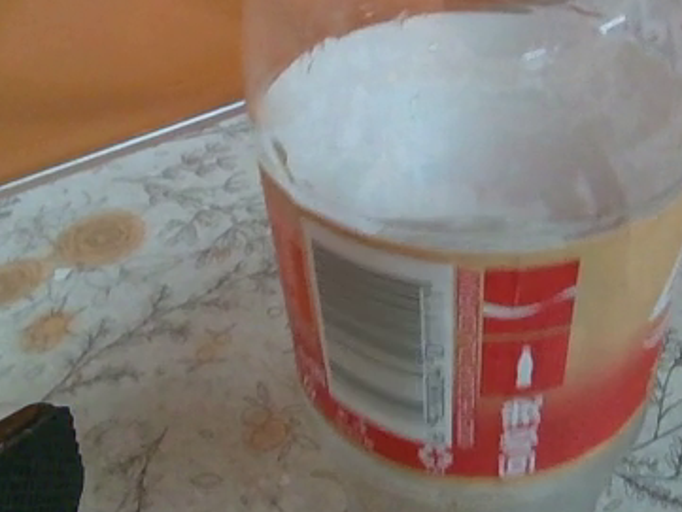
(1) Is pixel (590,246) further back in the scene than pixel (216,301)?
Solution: no
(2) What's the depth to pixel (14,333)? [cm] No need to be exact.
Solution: 31 cm
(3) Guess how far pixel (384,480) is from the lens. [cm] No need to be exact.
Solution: 11 cm
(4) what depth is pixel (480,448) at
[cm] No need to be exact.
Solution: 10 cm
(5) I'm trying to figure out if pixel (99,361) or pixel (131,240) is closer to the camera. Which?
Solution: pixel (99,361)
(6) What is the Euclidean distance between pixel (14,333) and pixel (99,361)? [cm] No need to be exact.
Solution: 4 cm
